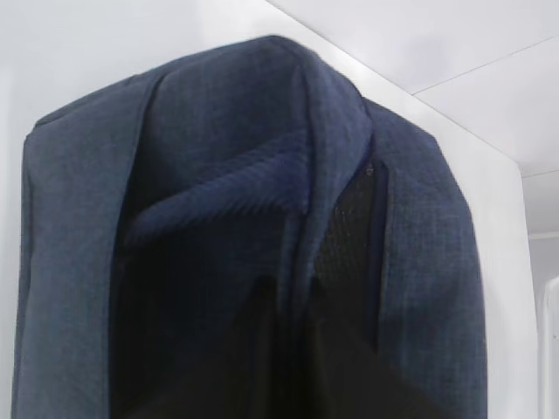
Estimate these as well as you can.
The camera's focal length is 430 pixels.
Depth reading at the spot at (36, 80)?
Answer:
roughly 29 cm
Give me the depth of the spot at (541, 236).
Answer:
roughly 111 cm
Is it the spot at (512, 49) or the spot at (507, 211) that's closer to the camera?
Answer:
the spot at (512, 49)
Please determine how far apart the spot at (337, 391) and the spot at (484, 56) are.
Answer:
roughly 57 cm
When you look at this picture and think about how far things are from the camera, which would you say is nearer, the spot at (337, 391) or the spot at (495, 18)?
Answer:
the spot at (337, 391)
